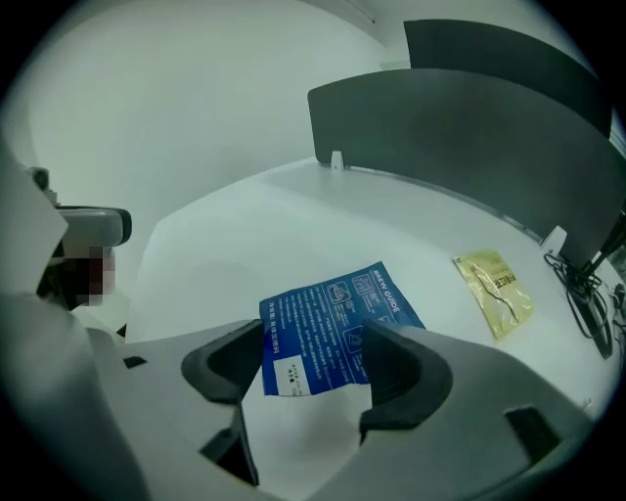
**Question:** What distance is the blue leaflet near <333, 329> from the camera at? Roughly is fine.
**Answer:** about 0.10 meters

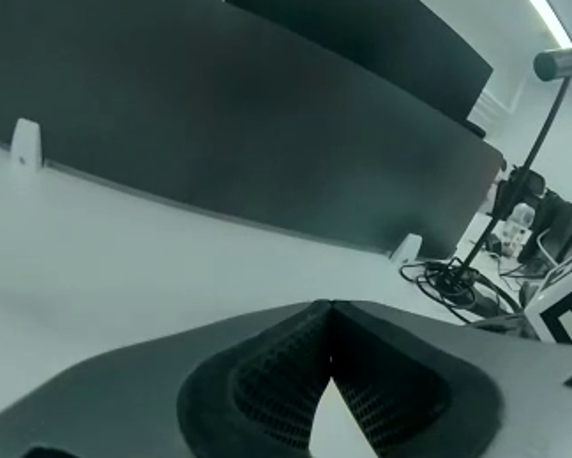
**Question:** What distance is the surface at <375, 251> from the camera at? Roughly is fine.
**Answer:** about 0.45 meters

